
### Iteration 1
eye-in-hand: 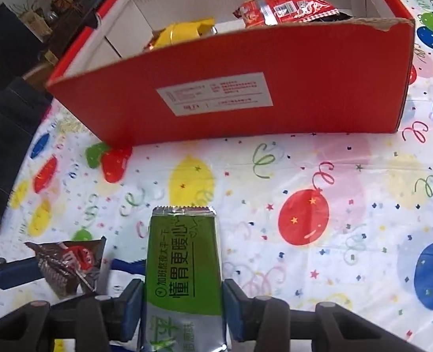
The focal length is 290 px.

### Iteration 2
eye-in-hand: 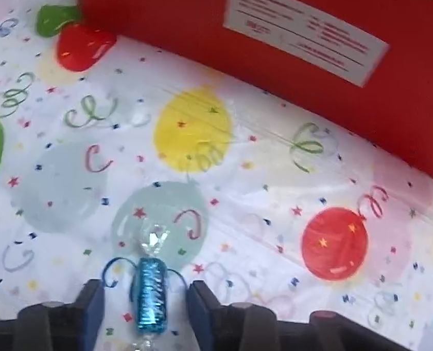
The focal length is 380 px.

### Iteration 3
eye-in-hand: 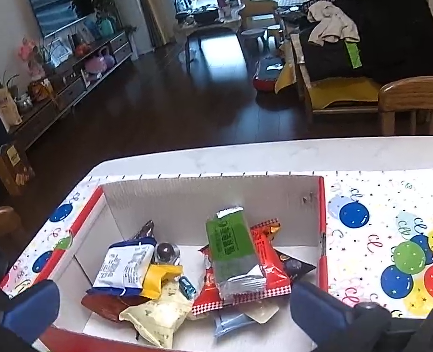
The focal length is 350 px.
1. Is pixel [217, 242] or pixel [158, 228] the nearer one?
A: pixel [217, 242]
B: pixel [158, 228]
A
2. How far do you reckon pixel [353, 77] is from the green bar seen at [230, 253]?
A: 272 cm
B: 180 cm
B
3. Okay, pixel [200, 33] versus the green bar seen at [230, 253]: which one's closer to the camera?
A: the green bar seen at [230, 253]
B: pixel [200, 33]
A
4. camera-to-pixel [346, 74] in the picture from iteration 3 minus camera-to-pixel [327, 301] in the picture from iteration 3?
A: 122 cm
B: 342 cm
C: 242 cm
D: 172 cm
D
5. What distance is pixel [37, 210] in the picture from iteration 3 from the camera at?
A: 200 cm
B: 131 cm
A
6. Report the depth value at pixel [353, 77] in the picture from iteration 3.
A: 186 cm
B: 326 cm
A
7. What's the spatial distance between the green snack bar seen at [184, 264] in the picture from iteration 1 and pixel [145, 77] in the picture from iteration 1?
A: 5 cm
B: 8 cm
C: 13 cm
C
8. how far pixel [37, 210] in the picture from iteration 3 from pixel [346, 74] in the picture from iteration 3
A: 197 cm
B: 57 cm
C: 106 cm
A
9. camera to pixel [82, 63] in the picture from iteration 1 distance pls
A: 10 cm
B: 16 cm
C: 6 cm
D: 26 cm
D
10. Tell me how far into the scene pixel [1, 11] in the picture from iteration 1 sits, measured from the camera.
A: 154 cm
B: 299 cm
A
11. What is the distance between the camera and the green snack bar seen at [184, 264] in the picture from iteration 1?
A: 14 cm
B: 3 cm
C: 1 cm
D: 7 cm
A
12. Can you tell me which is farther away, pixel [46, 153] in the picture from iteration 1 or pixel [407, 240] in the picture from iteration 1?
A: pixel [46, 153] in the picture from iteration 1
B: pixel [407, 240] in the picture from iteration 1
A
